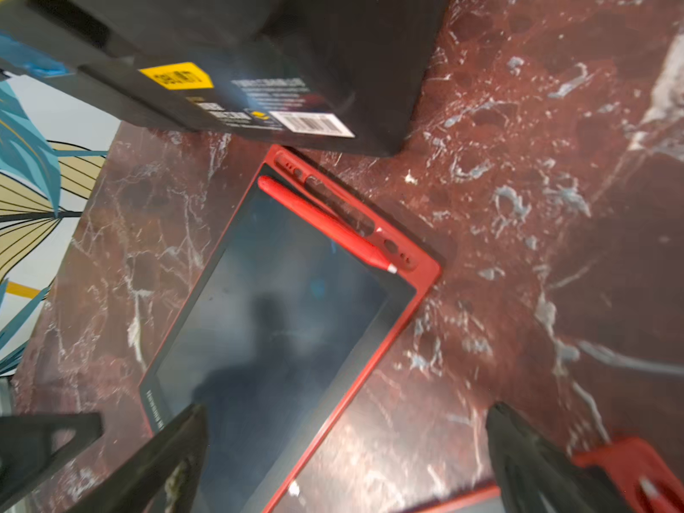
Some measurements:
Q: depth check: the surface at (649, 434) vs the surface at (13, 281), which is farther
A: surface at (13, 281)
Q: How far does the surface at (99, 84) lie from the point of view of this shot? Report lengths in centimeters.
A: 20
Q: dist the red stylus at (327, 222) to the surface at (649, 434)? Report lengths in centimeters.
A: 15
